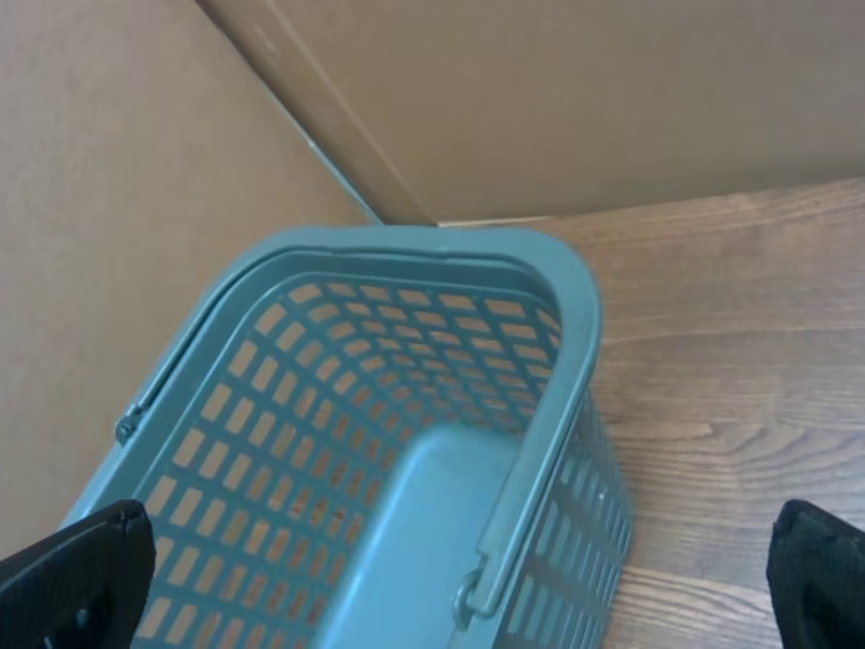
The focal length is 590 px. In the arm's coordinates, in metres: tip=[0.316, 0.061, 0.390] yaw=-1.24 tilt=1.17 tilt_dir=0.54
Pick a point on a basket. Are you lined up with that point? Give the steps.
Basket: pixel (581, 325)
Where the gripper would land if lowered straight down: below the picture
Offset right in the picture ≈ 0.006 m
Offset up in the picture ≈ 0.124 m
Picture right, in the arm's axes = (cos(yaw), sin(yaw)) = (cos(-1.24), sin(-1.24)) = (0.325, -0.946)
Picture up, in the arm's axes = (-sin(yaw), cos(yaw)) = (0.946, 0.325)
Move = offset right · picture right + offset up · picture up = 0.006 · (0.325, -0.946) + 0.124 · (0.946, 0.325) = (0.119, 0.035) m
Goal = tip + move = (0.316, 0.061) + (0.119, 0.035) = (0.435, 0.096) m
Length of the move = √(0.119² + 0.035²) = 0.124 m
Lined up (within 0.02 m)? 0.124 ≥ 0.02, so no
